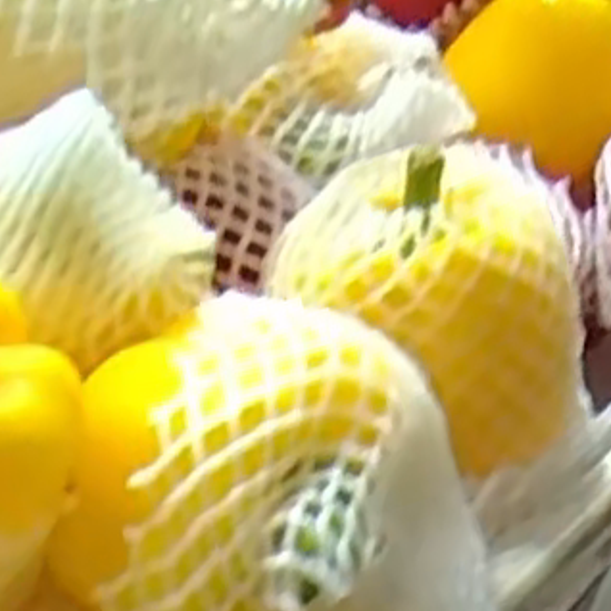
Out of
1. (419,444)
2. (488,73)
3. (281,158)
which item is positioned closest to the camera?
(419,444)

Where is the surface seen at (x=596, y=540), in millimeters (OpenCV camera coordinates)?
(91, 74, 401)

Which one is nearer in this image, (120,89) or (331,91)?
(120,89)

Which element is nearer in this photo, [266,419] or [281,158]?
[266,419]

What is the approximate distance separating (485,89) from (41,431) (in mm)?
295

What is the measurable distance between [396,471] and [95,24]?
0.169m

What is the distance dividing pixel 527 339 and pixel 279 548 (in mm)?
109

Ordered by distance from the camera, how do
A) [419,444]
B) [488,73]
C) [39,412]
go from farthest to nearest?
[488,73], [419,444], [39,412]

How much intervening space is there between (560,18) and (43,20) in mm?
224

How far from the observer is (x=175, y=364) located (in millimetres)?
312

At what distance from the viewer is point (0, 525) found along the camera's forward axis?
0.288 meters

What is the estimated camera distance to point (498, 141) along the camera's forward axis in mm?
522

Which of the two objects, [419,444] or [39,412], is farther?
[419,444]

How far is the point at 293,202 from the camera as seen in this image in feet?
1.461

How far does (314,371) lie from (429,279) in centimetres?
6.7

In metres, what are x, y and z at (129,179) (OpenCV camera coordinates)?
(-0.045, -0.032, 0.337)

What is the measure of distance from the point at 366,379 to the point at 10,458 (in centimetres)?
8.9

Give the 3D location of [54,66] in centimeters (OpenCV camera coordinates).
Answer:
(-7.4, -7.0, 38.6)

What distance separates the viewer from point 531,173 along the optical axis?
0.505 m

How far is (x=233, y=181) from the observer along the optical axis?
17.38 inches

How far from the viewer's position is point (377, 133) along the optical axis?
494 millimetres

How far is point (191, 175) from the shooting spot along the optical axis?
43.7 centimetres

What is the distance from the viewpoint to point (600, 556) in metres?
0.406
